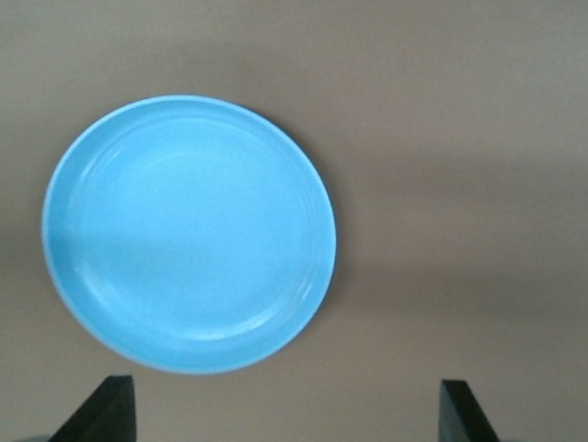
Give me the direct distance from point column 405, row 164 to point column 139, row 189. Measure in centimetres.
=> approx 18.7 centimetres
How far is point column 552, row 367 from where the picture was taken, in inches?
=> It's about 15.8 inches away.
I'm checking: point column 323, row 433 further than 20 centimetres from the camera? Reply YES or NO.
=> YES
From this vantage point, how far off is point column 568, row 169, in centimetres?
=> 35.9 centimetres or so.
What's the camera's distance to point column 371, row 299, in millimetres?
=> Depth: 390 millimetres.
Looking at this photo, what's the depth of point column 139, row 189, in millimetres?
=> That's 367 millimetres.
